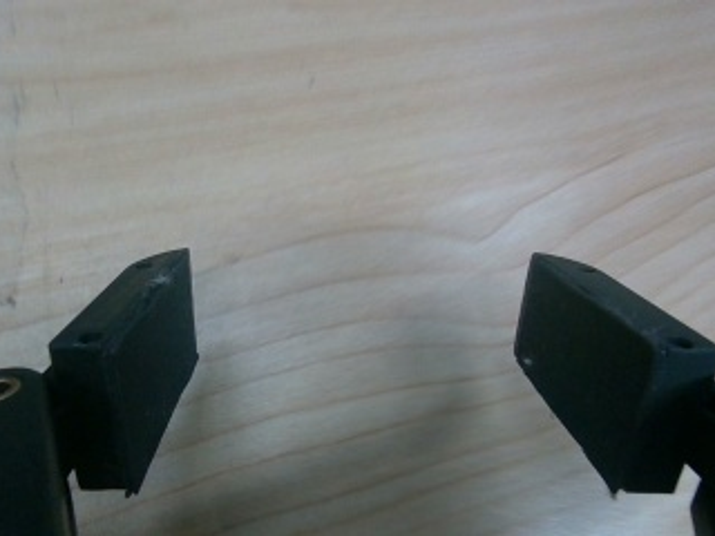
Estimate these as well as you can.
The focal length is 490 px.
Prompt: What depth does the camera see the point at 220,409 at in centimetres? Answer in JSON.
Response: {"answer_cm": 11}

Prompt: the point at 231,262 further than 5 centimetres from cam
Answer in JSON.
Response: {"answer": true}

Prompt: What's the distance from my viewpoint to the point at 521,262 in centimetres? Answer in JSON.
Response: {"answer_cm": 13}

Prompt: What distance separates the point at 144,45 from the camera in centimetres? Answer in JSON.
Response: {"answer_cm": 16}

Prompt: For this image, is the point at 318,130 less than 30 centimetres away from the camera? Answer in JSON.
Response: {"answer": true}

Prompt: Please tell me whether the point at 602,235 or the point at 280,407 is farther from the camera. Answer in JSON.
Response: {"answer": "point at 602,235"}

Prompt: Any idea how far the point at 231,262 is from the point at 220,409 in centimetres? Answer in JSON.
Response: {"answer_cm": 4}

